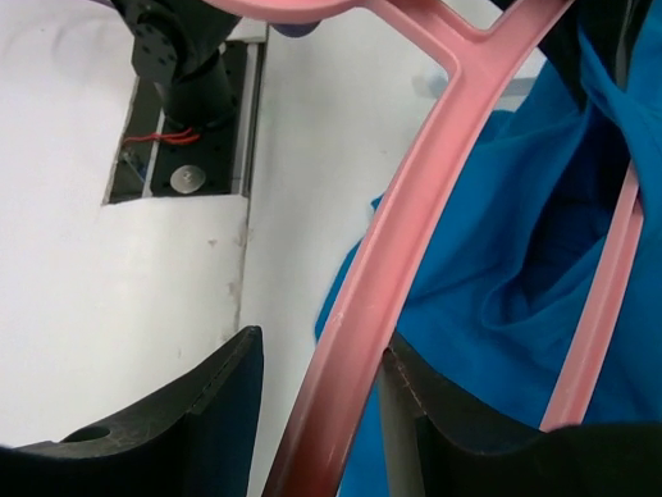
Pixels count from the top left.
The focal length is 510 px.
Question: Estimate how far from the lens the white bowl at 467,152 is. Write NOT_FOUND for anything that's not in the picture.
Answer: NOT_FOUND

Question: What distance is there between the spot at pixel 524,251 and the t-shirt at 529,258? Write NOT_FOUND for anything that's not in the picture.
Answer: 1.8 centimetres

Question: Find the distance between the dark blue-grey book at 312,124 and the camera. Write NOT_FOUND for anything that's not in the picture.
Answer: NOT_FOUND

